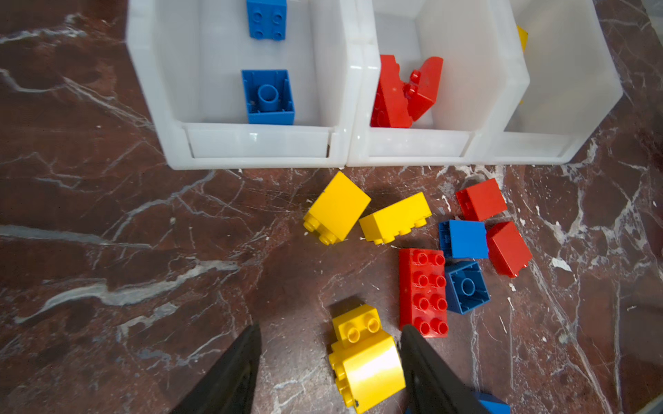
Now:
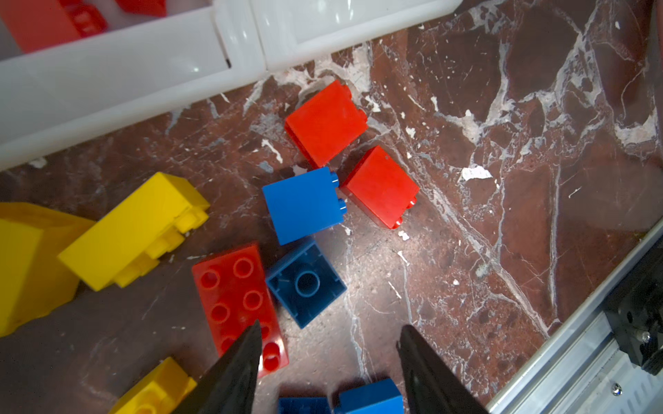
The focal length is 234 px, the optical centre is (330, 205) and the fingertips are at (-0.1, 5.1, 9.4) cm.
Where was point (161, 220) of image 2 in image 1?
[416, 216]
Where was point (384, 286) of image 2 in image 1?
[496, 318]
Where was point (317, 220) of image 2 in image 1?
[476, 250]
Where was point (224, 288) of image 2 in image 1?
[427, 268]
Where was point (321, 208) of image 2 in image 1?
[478, 245]
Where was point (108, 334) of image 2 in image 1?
[341, 273]
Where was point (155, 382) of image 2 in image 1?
[375, 310]
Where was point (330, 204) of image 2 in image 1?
[484, 245]
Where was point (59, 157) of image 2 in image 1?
[350, 168]
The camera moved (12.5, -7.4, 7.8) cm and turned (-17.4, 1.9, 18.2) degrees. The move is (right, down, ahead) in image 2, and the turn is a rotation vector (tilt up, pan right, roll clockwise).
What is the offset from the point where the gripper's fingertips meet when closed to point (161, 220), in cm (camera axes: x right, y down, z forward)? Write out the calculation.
Match in image 1: (416, 216)
Lens distortion: small
Without the rotation = (416, 216) rotated by (17.4, -1.9, -18.2) degrees = (399, 117)
Parallax in x = 399 - 161 = 238 px
Pixels from centre = 399 - 330 = 69 px
Depth = (focal length × move right - pixels from centre × move ahead) / parallax = (234 × 12.5 - 69 × 7.8) / 238 = (2925 - 538.2) / 238 = 2386.8 / 238 = 10.0 cm
Right of the camera = (x - centre x) × depth / focal length = (161 - 330) × 10.0 / 234 = -7.2 cm
Down from the camera = (y - centre y) × depth / focal length = (220 - 205) × 10.0 / 234 = 0.6 cm
Offset = (right, down, depth) - fingertips = (-7.2, 0.6, 10.0) - (-0.1, 5.1, 9.4) = (-7.1, -4.5, 0.6) cm
Is that point where the fingertips would close? no
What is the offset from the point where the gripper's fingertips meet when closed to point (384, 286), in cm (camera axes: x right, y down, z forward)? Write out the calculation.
Match in image 1: (496, 318)
Lens distortion: small
Without the rotation = (496, 318) rotated by (17.4, -1.9, -18.2) degrees = (489, 189)
Parallax in x = 489 - 384 = 105 px
Pixels from centre = 489 - 330 = 159 px
Depth = (focal length × move right - pixels from centre × move ahead) / parallax = (234 × 12.5 - 159 × 7.8) / 105 = (2925 - 1240.2) / 105 = 1684.8 / 105 = 16.0 cm
Right of the camera ≈ 3.7 cm
Down from the camera ≈ 5.2 cm
Offset = (right, down, depth) - fingertips = (3.7, 5.2, 16.0) - (-0.1, 5.1, 9.4) = (3.8, 0.1, 6.6) cm
Is that point where the fingertips would close? no
